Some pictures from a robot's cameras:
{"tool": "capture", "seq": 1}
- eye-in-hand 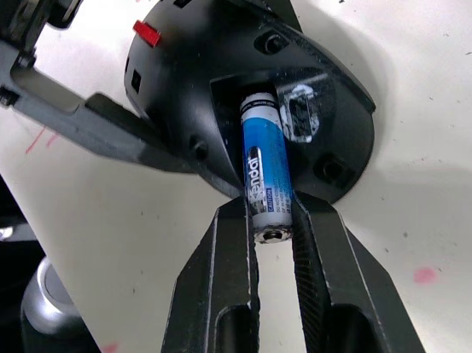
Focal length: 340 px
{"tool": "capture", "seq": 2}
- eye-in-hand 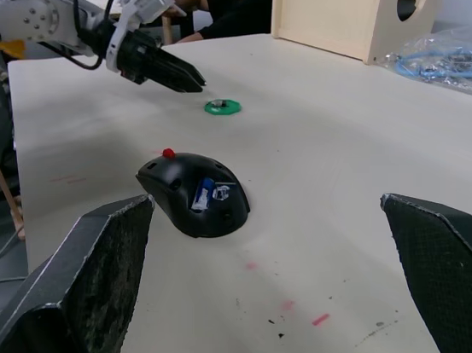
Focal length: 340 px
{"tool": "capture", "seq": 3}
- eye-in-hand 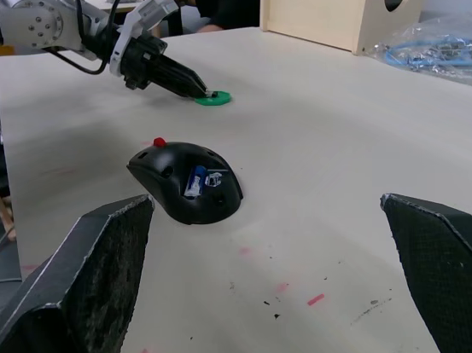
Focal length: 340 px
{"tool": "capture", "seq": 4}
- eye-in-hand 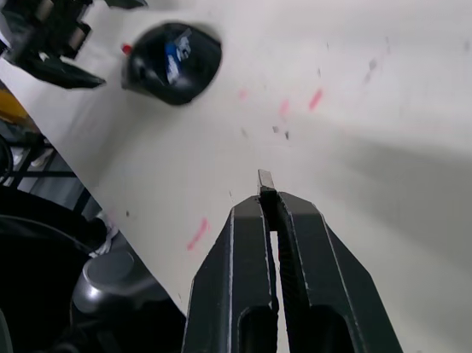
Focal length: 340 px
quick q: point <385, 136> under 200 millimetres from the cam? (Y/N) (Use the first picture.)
Y.
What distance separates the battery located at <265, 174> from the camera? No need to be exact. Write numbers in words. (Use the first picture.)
Ninety-six millimetres.
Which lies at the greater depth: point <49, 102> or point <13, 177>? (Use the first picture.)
Point <13, 177>.
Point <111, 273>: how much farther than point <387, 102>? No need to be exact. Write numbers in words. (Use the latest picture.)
Two hundred fifty-seven millimetres.
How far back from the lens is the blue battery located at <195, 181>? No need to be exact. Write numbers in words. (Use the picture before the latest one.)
Two hundred forty-three millimetres.
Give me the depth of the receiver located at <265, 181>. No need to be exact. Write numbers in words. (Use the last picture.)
One hundred six millimetres.
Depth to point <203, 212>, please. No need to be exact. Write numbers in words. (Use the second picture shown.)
Two hundred thirty-four millimetres.
